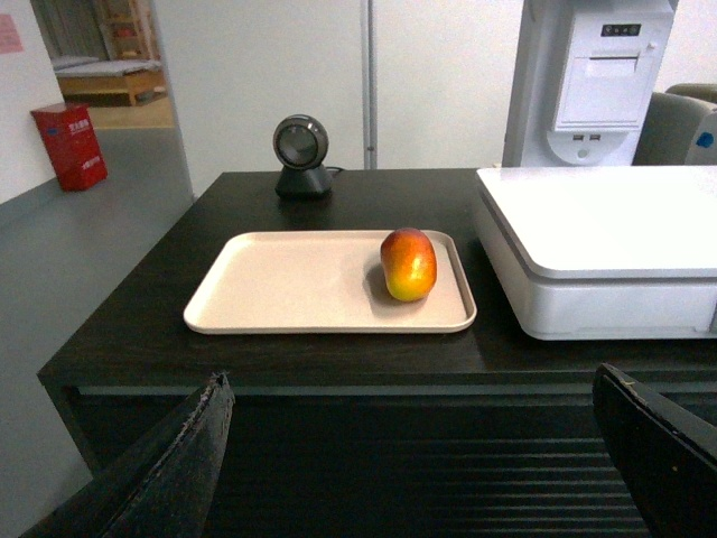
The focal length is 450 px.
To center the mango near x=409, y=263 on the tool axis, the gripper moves 1.3 inches to the right and 6.1 inches down.
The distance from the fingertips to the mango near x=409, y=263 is 14.7 inches.
